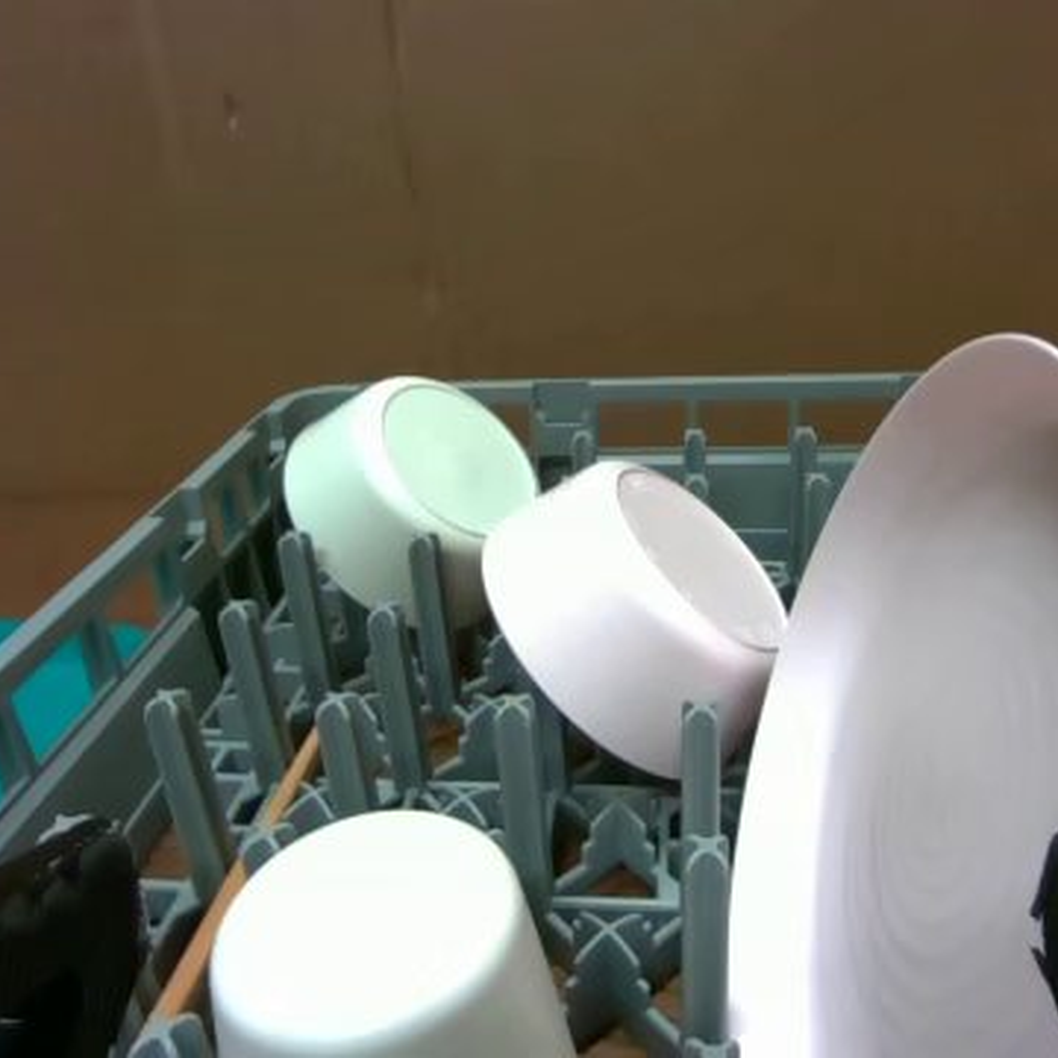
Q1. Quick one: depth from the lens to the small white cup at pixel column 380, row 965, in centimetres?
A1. ~15.5 centimetres

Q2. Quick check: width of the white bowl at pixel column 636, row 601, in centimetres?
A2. ~10.2 centimetres

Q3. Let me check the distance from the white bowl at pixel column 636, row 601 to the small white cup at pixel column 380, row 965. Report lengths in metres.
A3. ~0.151 metres

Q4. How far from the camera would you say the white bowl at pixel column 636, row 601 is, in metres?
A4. ~0.290 metres

